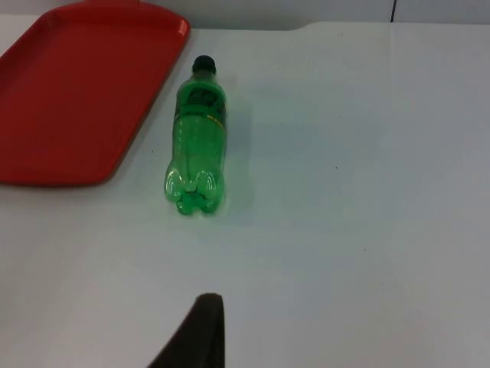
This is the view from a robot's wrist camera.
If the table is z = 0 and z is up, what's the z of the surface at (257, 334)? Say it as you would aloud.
Zero centimetres.
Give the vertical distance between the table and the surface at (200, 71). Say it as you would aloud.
Four centimetres.
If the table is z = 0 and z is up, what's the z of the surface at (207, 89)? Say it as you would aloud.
Six centimetres.
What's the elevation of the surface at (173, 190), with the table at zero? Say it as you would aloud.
Four centimetres.
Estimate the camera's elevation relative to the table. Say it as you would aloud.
Thirty-nine centimetres.
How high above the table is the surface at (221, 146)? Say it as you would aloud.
Four centimetres.
